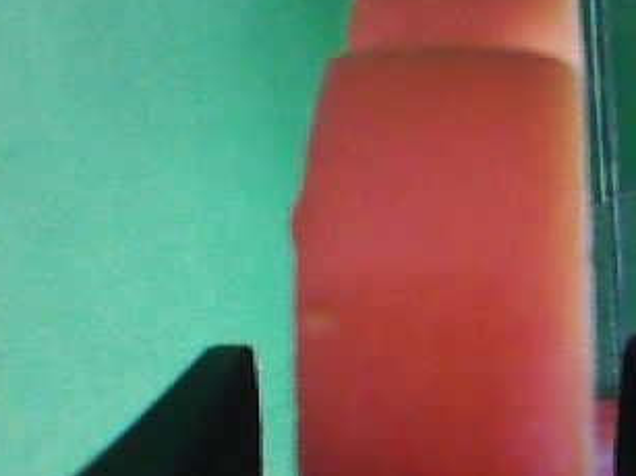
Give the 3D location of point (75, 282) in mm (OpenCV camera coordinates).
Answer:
(-48, 9, 215)

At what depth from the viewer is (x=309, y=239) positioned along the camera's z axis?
0.06 metres

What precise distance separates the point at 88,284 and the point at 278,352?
0.134 feet

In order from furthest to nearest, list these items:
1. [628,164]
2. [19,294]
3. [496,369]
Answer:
[19,294], [628,164], [496,369]

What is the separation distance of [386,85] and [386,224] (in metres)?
0.01

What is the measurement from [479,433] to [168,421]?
0.05 meters

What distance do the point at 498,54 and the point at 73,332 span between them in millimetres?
165

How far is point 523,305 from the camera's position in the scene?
0.06 metres

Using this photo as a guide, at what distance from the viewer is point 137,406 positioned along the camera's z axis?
0.23 meters

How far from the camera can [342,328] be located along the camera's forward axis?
0.06 meters

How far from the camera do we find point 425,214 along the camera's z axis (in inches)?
2.48

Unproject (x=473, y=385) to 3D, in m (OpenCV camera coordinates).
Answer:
(0.009, 0.009, 0.062)

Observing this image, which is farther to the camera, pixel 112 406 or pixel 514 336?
pixel 112 406

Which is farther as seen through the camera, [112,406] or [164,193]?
[112,406]

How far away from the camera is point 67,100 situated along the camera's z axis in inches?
7.88

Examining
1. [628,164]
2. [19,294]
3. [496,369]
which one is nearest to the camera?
[496,369]

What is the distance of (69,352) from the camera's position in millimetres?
222

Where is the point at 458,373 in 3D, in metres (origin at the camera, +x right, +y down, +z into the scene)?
(0.008, 0.008, 0.062)

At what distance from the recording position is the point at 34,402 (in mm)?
228

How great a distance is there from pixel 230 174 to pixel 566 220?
14.3 cm

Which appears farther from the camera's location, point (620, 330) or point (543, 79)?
point (620, 330)

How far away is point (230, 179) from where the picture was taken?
20.3cm
